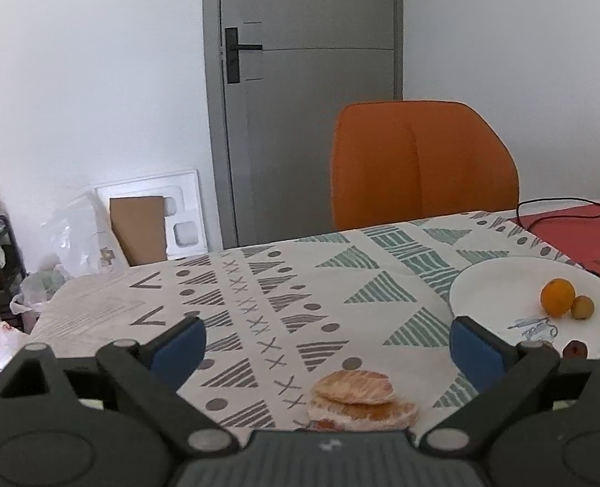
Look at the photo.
<question>Of the patterned tablecloth at pixel [247, 292] and the peeled orange segments at pixel [362, 398], which one is farther from the camera?
a: the patterned tablecloth
b: the peeled orange segments</question>
<answer>a</answer>
<question>In three-dimensional space, how far apart are the patterned tablecloth at pixel [247, 292] and the peeled orange segments at pixel [362, 398]?
a: 4 inches
b: 9 inches</question>
<answer>b</answer>
<question>What's the distance to the point at [446, 124] from the camera position?
a: 16 inches
b: 35 inches</question>
<answer>b</answer>
